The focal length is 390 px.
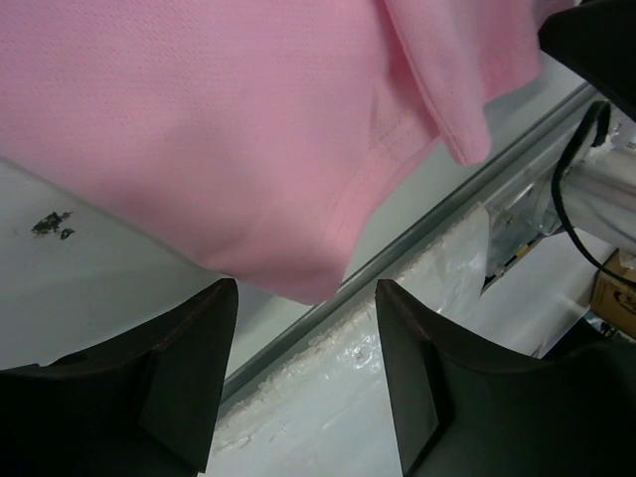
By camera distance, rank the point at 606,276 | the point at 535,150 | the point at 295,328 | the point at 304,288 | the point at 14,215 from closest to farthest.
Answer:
1. the point at 14,215
2. the point at 304,288
3. the point at 295,328
4. the point at 535,150
5. the point at 606,276

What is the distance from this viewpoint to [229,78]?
0.364 feet

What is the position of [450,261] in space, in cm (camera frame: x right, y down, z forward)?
(8.5, 1.2, 25.5)

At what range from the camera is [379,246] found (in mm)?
208

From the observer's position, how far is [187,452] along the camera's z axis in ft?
0.311

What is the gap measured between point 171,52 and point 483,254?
245 mm

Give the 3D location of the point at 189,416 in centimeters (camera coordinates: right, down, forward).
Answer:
(-3.3, 4.3, 9.7)

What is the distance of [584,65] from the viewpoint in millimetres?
151

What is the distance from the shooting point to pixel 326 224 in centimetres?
17.0

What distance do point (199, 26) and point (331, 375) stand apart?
199 millimetres

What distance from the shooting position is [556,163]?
268 millimetres

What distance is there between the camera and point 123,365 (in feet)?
0.224

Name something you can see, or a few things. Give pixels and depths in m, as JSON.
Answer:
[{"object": "pink shirt", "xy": [199, 129], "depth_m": 0.114}]

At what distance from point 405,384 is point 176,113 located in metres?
0.096

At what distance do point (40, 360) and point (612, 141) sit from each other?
1.138 feet

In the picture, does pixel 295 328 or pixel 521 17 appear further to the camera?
pixel 295 328

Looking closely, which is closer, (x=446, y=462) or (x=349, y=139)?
(x=446, y=462)

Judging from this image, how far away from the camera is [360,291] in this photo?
21.8cm
